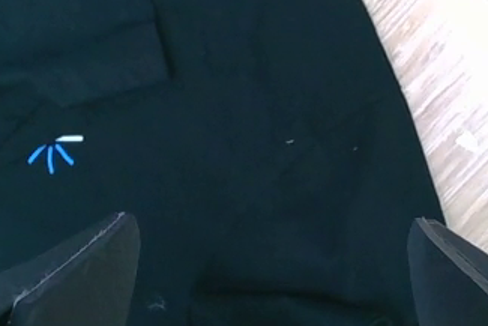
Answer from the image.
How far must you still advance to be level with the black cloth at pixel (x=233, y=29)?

Approx. 9.4 in.

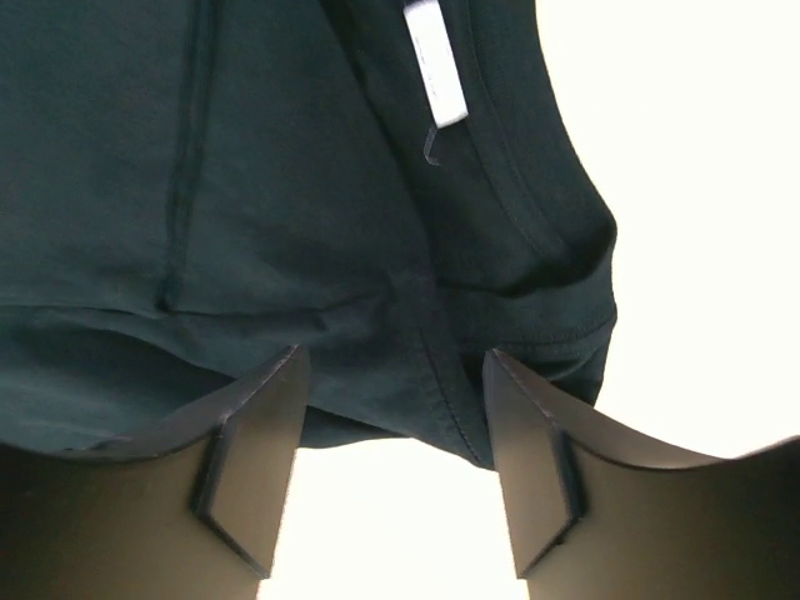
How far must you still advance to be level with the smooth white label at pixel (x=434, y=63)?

Approx. 2.5 in.

